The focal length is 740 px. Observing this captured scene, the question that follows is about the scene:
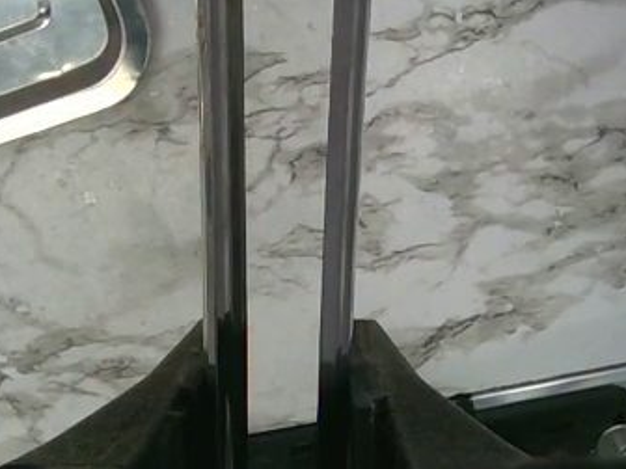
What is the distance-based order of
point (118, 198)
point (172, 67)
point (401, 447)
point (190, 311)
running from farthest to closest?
1. point (190, 311)
2. point (118, 198)
3. point (172, 67)
4. point (401, 447)

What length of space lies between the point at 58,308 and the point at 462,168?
0.731 feet

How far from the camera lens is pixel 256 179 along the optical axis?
357mm

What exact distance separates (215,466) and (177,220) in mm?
265

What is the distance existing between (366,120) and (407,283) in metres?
0.091

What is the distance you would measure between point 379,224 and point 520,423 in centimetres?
15.1

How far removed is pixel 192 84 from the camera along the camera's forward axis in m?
0.337

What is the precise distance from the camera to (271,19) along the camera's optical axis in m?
0.323

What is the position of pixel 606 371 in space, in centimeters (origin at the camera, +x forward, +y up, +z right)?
(40.6, -7.6, 16.4)

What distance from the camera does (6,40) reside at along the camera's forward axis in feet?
1.076

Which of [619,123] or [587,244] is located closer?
[619,123]

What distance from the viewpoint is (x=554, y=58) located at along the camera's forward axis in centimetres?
32.9

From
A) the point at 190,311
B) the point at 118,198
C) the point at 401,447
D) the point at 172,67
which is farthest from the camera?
the point at 190,311

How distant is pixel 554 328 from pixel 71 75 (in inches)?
10.85

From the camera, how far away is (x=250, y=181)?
1.172 feet

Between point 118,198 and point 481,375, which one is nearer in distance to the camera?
point 118,198

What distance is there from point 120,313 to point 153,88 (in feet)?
0.413

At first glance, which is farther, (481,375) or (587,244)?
(481,375)

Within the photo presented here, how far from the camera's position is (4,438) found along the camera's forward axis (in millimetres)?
433

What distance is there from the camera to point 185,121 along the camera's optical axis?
34.4 centimetres

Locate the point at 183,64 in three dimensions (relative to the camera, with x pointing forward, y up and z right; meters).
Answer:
(0.332, 0.077, -0.058)

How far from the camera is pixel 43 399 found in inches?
16.48

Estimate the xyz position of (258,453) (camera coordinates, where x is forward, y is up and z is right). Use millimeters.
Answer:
(434, -130, -33)
